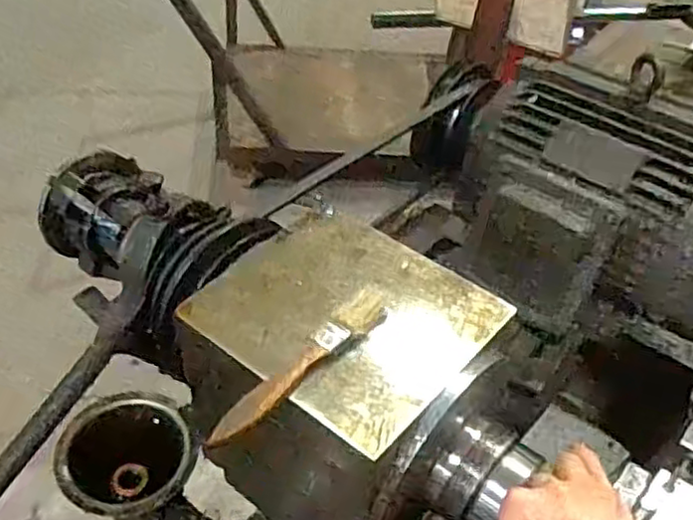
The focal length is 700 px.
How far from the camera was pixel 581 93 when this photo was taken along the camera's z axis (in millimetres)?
690

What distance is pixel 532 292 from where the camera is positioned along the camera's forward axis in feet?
2.182

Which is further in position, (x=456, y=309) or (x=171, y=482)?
(x=171, y=482)

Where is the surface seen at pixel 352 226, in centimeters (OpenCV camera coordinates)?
(0.3, -2.3, 52.7)

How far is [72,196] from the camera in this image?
585 mm

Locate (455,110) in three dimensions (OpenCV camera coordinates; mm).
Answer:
(115, -156, 778)

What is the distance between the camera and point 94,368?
522mm

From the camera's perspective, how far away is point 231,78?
1.979 m

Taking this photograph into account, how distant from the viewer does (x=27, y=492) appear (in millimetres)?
1372

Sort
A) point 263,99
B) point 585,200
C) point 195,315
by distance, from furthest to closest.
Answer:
point 263,99, point 585,200, point 195,315

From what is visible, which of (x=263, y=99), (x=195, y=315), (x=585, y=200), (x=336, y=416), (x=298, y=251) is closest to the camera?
(x=336, y=416)

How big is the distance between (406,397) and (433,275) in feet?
0.352

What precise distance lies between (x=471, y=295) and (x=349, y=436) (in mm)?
141

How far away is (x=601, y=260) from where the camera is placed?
24.33 inches

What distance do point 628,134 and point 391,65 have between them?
176.4 cm

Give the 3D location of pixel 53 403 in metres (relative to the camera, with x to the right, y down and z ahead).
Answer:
(-0.213, 0.104, 0.485)

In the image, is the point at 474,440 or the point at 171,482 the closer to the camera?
the point at 474,440

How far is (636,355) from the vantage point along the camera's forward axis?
3.681 feet

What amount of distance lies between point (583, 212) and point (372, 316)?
0.261 m

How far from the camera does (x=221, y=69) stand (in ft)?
6.374

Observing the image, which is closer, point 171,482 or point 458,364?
point 458,364

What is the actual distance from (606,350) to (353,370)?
0.826 metres

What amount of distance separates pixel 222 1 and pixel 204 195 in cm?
75.6
